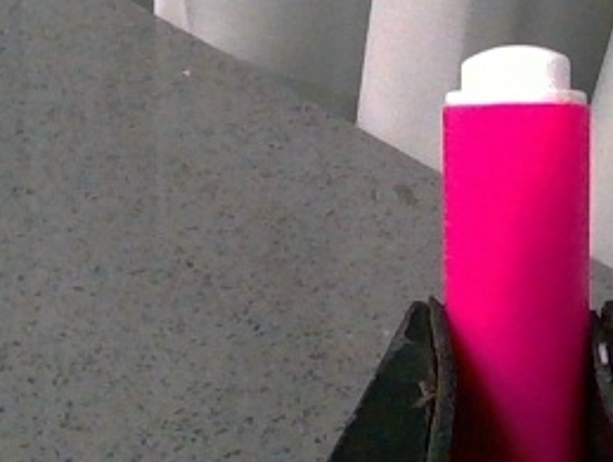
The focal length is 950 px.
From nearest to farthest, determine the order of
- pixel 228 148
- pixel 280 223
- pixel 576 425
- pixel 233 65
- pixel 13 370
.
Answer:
1. pixel 576 425
2. pixel 13 370
3. pixel 280 223
4. pixel 228 148
5. pixel 233 65

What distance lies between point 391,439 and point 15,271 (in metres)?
0.328

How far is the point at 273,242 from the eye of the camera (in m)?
0.406

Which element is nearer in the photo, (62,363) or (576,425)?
(576,425)

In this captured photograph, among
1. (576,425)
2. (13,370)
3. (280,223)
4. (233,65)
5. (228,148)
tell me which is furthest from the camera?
(233,65)

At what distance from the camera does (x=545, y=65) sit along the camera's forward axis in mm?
88

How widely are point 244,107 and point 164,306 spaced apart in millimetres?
146

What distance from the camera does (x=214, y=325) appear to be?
367mm

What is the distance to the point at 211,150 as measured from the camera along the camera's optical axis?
17.86 inches

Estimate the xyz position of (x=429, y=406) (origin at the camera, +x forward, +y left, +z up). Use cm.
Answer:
(8.2, -1.1, -1.5)

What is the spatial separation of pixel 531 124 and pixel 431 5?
1.082 feet

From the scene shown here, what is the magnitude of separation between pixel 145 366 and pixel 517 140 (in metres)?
0.280

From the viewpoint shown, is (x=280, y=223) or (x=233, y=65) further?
(x=233, y=65)

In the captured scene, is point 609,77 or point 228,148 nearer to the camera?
point 609,77

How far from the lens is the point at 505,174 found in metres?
0.086

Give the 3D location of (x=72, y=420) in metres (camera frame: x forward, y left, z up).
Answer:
(0.330, 0.076, -0.062)

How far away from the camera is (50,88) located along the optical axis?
487 millimetres

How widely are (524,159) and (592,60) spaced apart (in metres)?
0.332

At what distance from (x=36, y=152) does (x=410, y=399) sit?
1.271 feet

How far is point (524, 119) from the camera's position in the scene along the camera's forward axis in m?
0.085

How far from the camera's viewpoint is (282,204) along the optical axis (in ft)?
1.394

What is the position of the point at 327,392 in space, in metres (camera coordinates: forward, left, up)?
(0.344, -0.008, -0.056)

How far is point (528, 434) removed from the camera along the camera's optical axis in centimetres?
8.7
